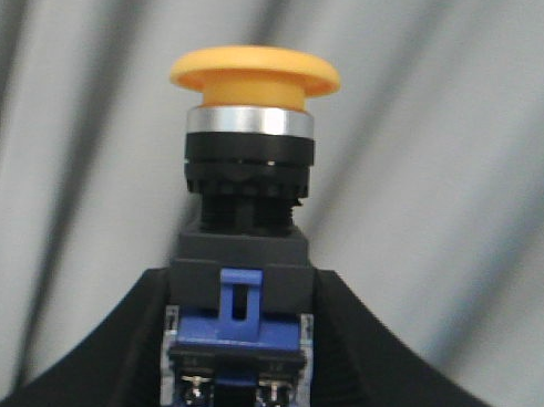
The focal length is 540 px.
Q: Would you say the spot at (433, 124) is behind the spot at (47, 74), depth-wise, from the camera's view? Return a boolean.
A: false
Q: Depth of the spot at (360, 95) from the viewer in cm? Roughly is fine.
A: 36 centimeters
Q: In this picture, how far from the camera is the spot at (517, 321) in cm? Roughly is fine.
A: 38 centimeters
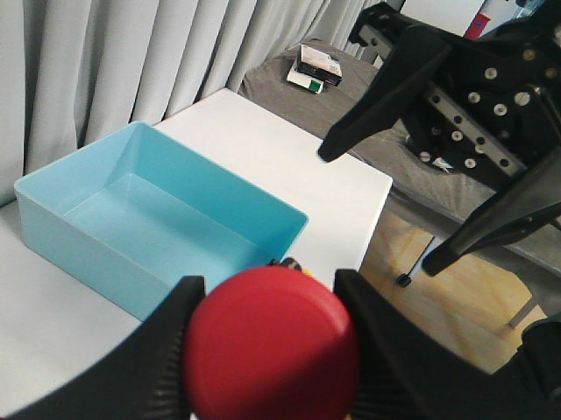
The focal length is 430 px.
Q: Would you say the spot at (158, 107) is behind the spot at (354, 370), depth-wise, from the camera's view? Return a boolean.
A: true
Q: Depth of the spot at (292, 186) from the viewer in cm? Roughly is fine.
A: 86 centimeters
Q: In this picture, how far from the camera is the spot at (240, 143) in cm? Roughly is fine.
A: 91 centimeters
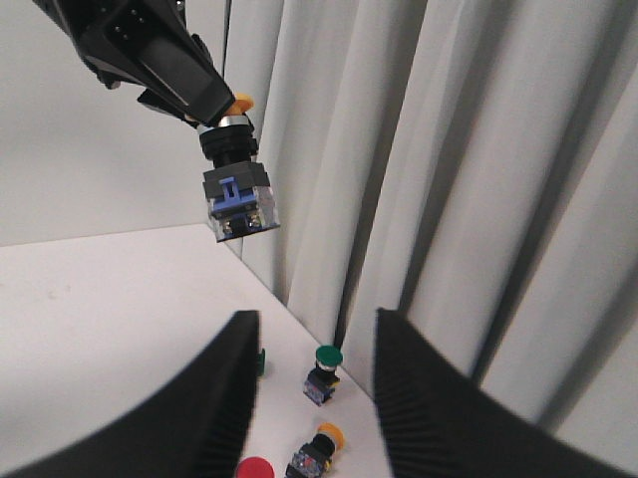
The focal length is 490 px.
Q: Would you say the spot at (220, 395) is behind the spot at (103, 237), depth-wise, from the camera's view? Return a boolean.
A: false
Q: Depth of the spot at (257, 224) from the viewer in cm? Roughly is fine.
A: 26 centimeters
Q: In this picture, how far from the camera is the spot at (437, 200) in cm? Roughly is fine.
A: 59 centimeters
